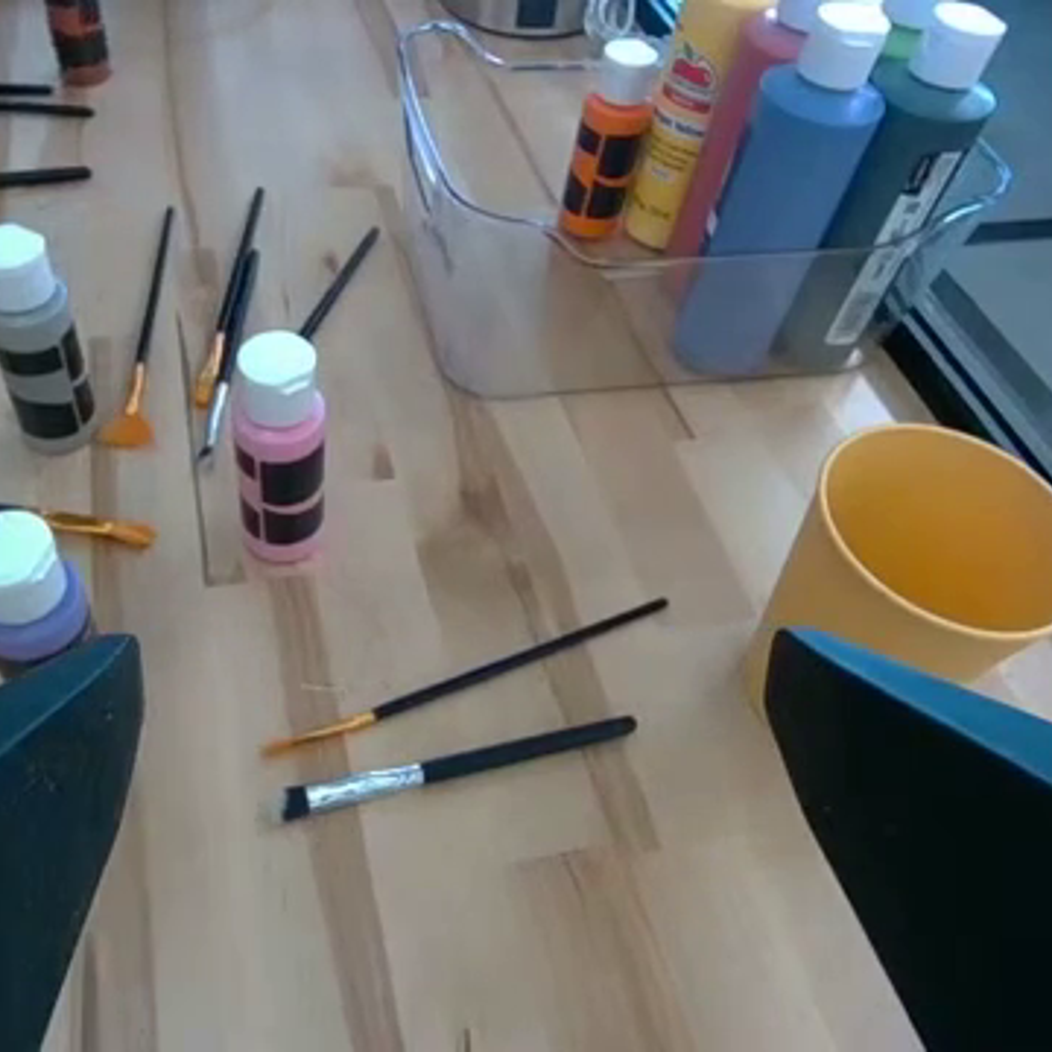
Approaching the purple bottle located at (21, 585) to sweep it apart from the pink bottle located at (279, 442): come at it from the right or left, in camera terms?
right
Pushing the pink bottle located at (279, 442) leftward: does that bring it nearer the image centre?
no
